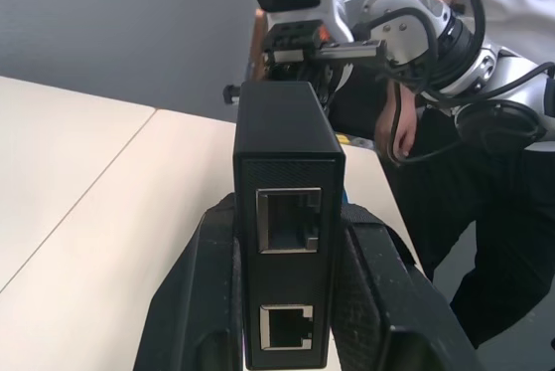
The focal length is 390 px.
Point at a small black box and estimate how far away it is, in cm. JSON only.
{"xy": [289, 158], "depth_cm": 7.3}
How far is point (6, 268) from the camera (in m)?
0.354
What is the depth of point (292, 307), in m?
0.082
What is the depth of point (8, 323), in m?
0.309
